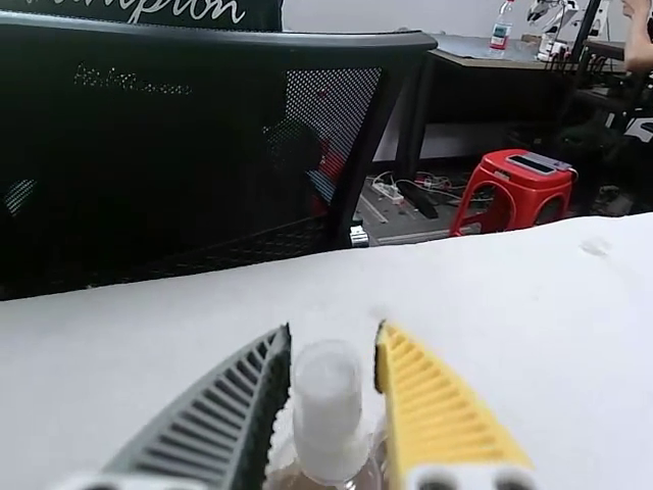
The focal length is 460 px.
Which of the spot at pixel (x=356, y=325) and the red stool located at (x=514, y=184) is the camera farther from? the red stool located at (x=514, y=184)
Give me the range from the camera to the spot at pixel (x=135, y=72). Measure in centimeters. 36.6 centimetres
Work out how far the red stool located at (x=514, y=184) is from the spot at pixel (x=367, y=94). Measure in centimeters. 115.4 centimetres
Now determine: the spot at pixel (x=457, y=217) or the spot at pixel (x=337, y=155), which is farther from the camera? the spot at pixel (x=457, y=217)
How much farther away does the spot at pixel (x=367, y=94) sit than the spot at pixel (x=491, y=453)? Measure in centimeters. 39.7 centimetres
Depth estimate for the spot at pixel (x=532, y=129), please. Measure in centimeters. 222.6 centimetres
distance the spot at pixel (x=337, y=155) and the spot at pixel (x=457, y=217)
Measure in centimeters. 130.7 centimetres
